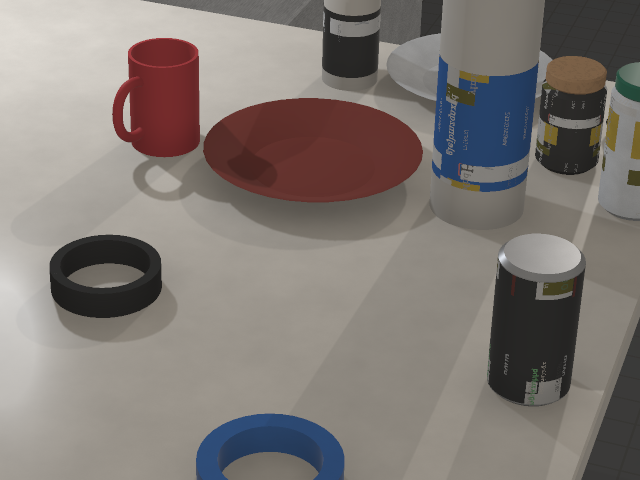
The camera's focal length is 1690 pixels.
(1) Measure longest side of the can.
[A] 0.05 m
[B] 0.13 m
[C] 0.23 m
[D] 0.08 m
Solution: B
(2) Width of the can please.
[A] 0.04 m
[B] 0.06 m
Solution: B
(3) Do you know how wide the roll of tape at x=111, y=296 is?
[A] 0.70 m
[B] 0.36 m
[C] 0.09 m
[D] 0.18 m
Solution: C
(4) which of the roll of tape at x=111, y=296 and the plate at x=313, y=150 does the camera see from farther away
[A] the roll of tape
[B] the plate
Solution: B
